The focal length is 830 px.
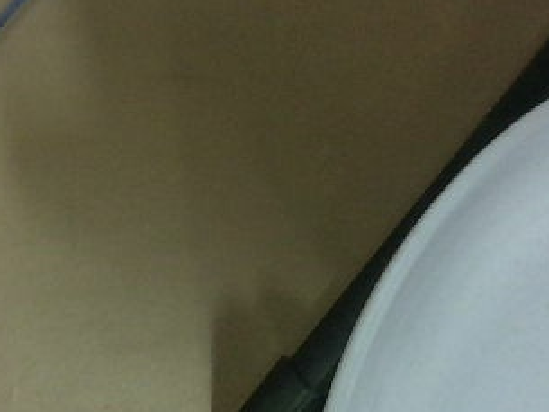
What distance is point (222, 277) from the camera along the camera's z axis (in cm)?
25.5

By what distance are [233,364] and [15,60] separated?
0.112 metres

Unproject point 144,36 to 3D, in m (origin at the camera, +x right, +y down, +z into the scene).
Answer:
(-0.036, -0.047, 0.237)

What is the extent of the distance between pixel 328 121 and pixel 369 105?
1.3 cm

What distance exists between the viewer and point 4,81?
23.3cm

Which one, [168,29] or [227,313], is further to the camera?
[227,313]

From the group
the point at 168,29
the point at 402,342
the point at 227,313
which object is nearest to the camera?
the point at 402,342

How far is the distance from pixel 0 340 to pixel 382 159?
128 millimetres

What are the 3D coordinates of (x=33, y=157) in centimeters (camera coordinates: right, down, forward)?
(-6.9, -1.4, 23.8)

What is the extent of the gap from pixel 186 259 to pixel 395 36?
9.1 cm

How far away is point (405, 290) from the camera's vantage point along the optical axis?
0.178 m

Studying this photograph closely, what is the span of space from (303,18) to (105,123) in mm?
64

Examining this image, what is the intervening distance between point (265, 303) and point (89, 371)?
0.194ft

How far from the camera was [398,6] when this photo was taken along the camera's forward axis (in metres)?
0.249

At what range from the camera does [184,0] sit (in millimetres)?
237

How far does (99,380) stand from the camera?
25.6 centimetres

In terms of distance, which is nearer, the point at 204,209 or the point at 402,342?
the point at 402,342

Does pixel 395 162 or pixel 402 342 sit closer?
pixel 402 342

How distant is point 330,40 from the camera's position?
24.7 cm

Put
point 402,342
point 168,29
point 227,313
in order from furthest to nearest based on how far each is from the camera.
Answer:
point 227,313 > point 168,29 > point 402,342

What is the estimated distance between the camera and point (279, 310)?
0.853 feet

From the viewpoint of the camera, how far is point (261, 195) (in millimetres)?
252

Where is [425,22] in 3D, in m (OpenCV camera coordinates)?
(0.044, -0.054, 0.251)
